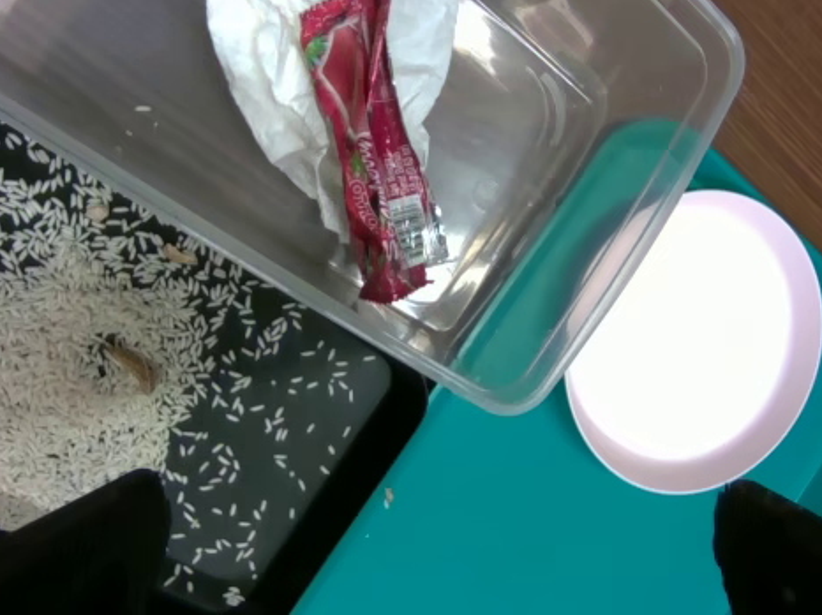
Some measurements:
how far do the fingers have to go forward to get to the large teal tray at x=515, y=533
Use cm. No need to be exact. 18 cm
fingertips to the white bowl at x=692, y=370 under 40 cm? Yes
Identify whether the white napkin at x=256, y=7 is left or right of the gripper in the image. Left
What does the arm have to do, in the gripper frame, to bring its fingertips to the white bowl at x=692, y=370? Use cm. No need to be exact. Right 16 cm, down 13 cm, forward 24 cm
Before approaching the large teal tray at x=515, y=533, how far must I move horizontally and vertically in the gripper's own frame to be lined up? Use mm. Right 43 mm, down 209 mm
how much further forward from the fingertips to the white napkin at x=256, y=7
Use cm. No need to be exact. 20 cm
